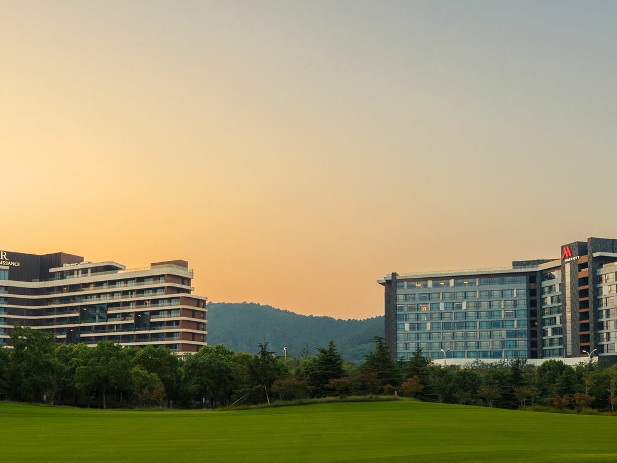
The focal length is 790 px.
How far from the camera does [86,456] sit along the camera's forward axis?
122ft

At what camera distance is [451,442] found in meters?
43.6

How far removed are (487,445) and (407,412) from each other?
30.4m

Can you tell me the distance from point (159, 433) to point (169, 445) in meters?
11.1

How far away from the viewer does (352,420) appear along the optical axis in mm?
63020

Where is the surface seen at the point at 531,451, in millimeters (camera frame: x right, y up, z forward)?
(9802, -9732, 35013)

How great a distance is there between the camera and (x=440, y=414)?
223 ft

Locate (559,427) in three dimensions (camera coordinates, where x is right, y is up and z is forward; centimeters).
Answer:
(1714, -1344, 5442)

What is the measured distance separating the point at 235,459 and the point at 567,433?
80.8 ft

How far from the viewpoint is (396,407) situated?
77.5 meters

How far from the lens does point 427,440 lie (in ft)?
147

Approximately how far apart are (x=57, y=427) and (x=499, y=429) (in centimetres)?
3300

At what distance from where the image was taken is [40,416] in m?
77.0

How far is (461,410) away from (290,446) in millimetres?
35229

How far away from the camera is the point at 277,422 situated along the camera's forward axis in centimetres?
6310

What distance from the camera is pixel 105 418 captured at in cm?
7408

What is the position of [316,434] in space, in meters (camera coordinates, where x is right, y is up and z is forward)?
(0.48, -12.71, 49.10)
